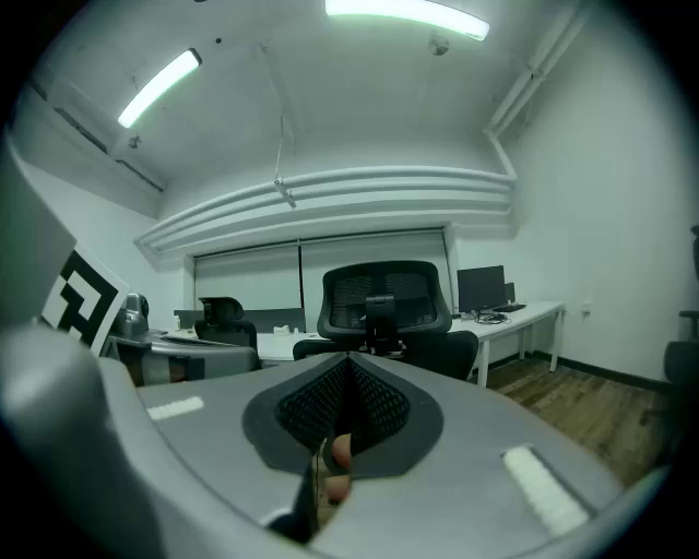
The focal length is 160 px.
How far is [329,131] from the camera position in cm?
167.1

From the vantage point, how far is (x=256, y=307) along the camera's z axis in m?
1.812

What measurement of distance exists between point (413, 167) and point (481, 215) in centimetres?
121.4

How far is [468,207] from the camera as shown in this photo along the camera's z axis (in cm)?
163.2

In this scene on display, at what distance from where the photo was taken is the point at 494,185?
4.117ft

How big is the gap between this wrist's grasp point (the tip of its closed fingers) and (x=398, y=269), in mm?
275

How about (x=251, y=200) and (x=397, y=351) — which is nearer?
(x=397, y=351)

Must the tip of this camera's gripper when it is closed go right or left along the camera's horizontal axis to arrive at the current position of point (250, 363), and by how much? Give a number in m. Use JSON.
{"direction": "left", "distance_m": 0.085}

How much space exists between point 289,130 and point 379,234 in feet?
5.585

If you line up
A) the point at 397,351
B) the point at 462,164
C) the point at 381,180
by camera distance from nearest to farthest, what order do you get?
the point at 397,351 < the point at 381,180 < the point at 462,164

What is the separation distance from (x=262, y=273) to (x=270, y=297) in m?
0.308

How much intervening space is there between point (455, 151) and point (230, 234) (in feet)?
9.962

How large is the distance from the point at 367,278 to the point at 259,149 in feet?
7.901

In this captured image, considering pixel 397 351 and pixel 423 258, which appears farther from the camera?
pixel 423 258

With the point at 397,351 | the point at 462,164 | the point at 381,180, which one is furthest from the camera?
the point at 462,164

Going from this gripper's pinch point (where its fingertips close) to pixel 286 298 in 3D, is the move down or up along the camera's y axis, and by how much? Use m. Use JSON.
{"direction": "down", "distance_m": 0.204}

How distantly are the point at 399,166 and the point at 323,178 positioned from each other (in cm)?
59.8

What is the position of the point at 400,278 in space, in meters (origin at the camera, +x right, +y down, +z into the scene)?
(0.109, 0.006, 0.354)

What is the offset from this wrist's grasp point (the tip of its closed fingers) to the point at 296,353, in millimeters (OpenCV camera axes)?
(-146, 166, 325)

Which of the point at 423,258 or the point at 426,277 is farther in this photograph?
the point at 423,258

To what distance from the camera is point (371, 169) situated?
3.707ft

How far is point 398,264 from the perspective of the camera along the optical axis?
1.135 ft

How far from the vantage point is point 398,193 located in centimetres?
154.9

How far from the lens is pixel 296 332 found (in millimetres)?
1468

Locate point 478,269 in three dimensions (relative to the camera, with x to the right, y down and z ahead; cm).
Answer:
(112.3, -6.2, 123.3)

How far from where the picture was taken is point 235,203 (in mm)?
1371

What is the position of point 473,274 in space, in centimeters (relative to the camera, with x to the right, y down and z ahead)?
(105.5, -1.4, 122.8)
